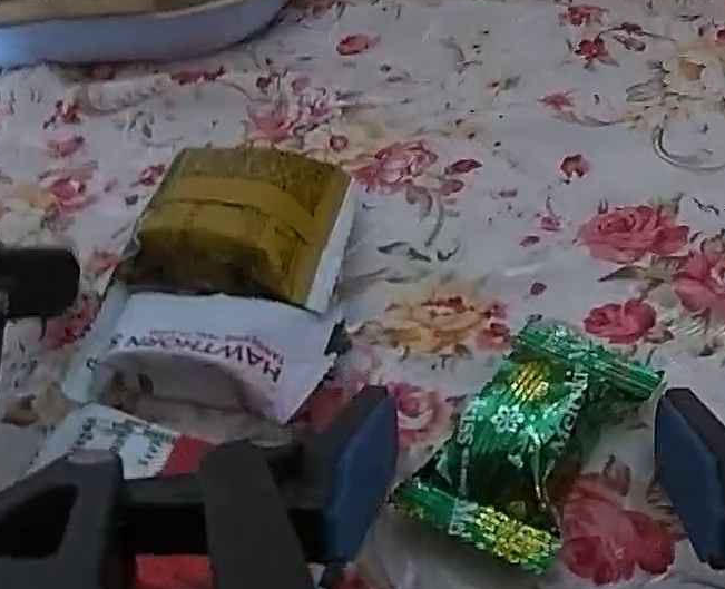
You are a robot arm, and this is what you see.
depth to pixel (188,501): 4 inches
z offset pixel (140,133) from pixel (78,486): 8 inches
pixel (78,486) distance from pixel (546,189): 7 inches
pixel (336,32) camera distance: 12 inches
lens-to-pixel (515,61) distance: 11 inches
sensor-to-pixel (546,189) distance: 9 inches
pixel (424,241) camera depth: 9 inches
